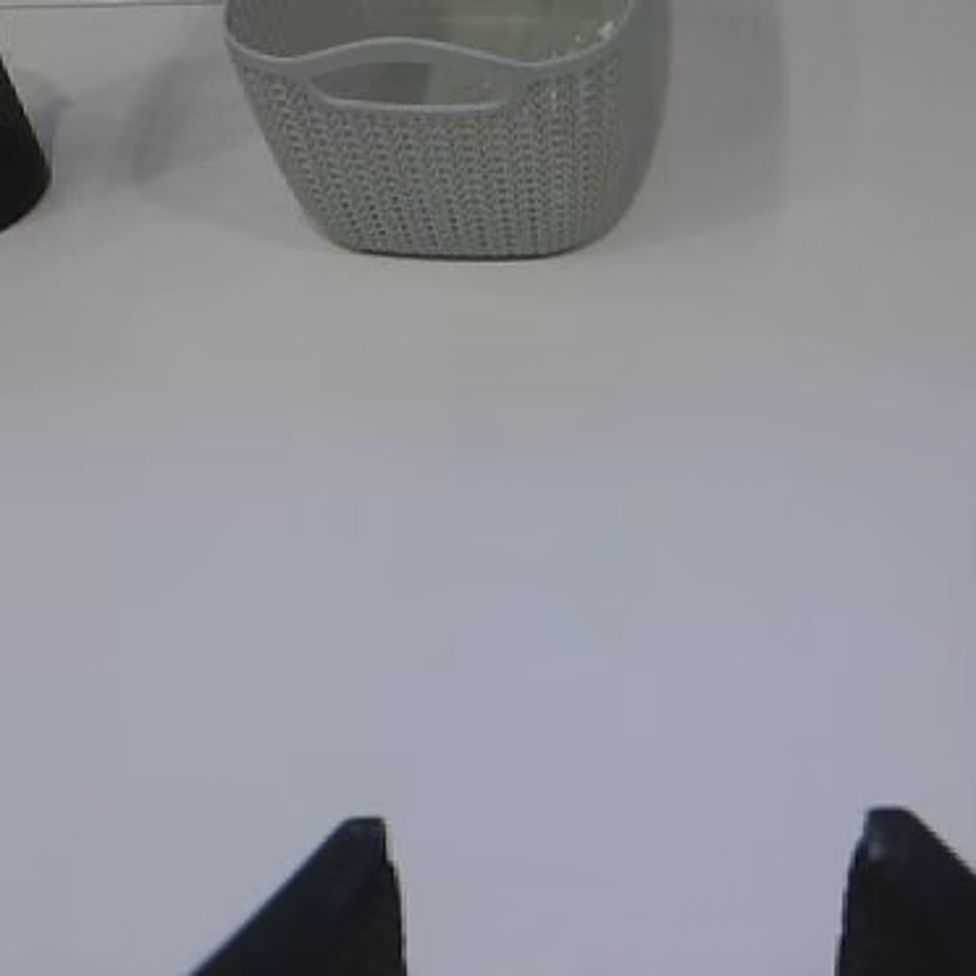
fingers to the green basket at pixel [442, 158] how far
Around 39.9 centimeters
